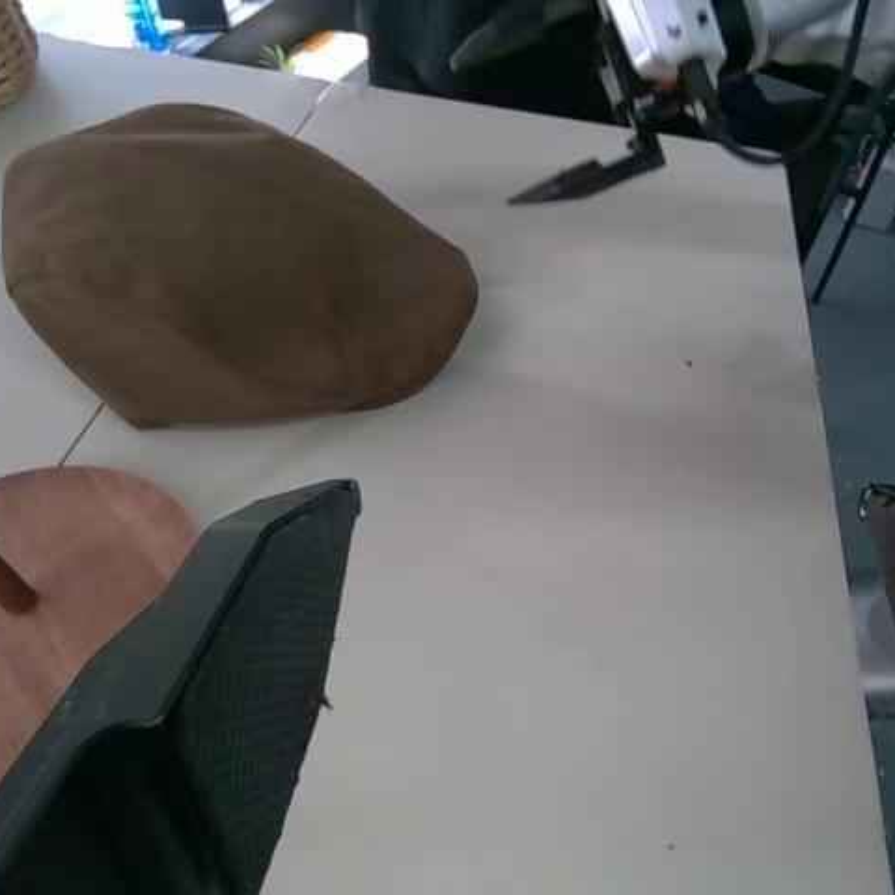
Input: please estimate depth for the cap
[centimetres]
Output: 35.0 centimeters
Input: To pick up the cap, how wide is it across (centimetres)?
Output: 22.2 centimeters
